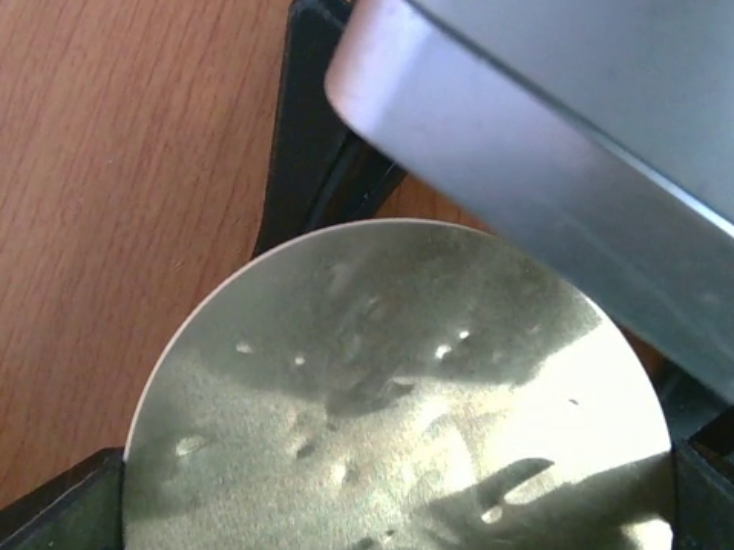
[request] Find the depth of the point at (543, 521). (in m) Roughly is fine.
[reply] I'd say 0.09 meters.
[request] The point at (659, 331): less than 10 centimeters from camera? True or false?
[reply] True
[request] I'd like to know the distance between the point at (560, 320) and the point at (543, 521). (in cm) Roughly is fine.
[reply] The distance is about 3 centimeters.
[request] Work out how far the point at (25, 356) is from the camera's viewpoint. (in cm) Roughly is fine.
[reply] Roughly 16 centimeters.
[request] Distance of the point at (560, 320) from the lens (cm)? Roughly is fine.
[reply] It's about 9 centimeters away.
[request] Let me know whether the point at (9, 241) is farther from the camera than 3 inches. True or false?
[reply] True
